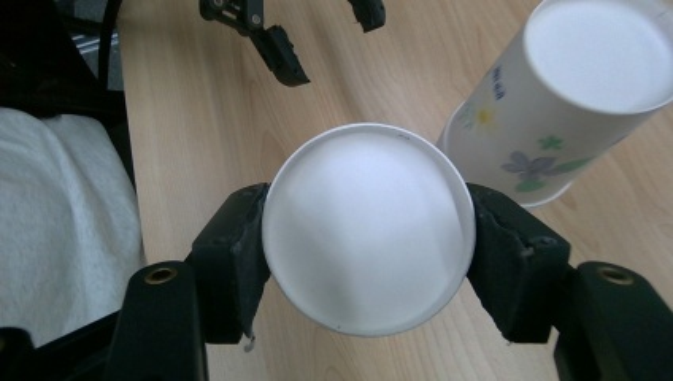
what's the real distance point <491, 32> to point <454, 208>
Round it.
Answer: Around 32 centimetres, point to point.
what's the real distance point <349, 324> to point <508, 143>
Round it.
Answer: Around 11 centimetres, point to point.
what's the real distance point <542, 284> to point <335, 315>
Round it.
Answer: Around 5 centimetres, point to point.
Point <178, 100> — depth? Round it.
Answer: 34 centimetres.
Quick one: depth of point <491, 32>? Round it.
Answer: 33 centimetres from the camera.
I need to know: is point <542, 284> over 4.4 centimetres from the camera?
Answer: yes
